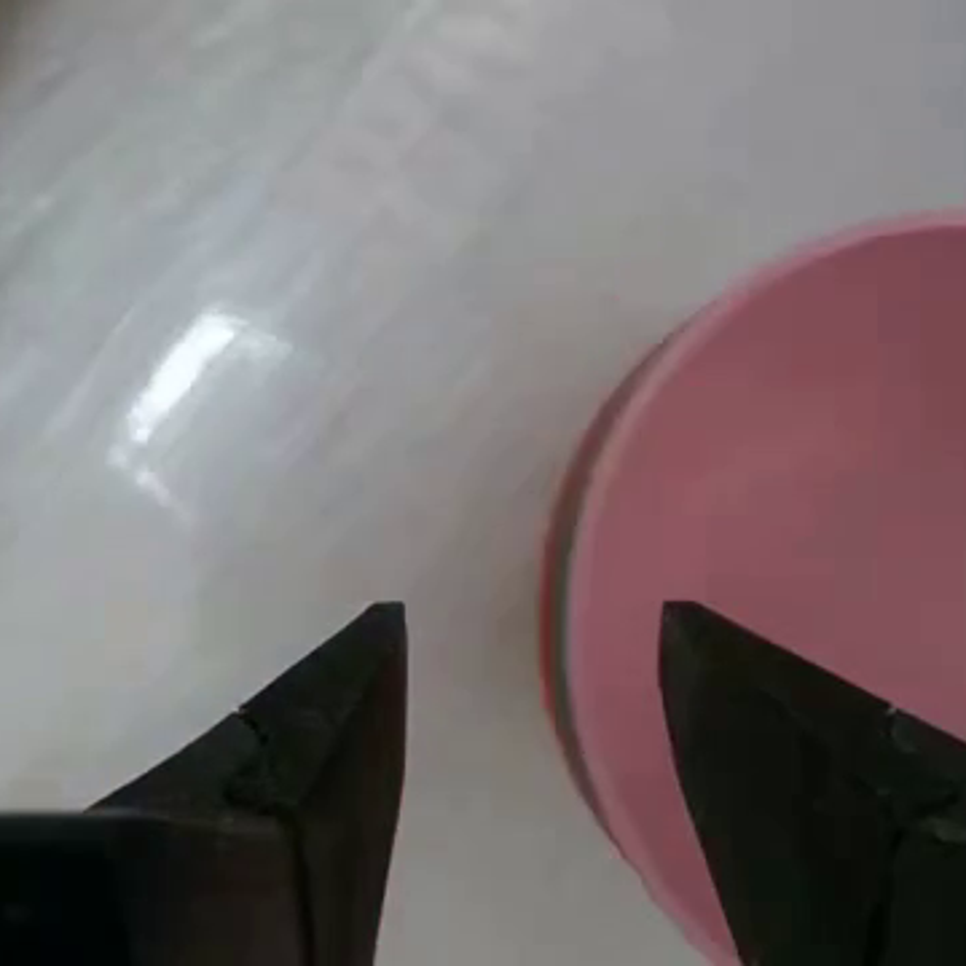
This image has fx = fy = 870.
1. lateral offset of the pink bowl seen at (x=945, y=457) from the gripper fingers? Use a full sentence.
The TCP must translate sideways to align with the pink bowl, by 11.2 centimeters to the right.
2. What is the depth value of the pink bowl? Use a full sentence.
The depth at the pink bowl is 21.7 centimeters.
